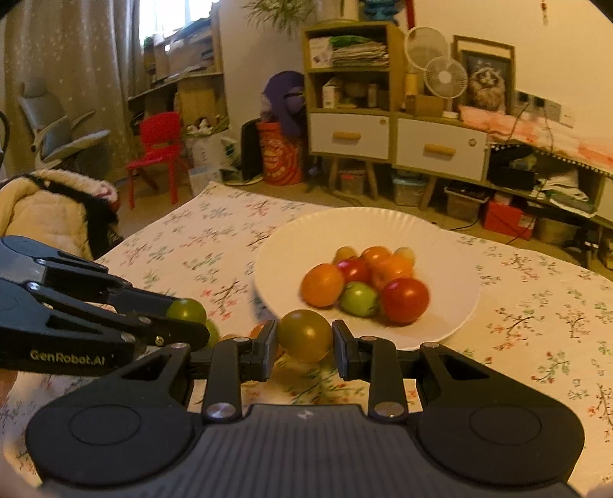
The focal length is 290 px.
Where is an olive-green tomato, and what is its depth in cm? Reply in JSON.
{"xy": [303, 332], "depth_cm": 13.6}
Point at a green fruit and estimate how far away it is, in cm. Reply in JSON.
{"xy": [358, 298], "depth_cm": 22.7}
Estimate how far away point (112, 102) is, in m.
1.576
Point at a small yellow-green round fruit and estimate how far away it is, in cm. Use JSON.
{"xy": [345, 251], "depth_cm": 28.5}
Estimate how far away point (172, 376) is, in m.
0.067
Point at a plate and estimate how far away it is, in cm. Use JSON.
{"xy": [309, 241], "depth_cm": 31.1}
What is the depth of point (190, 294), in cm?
29.5
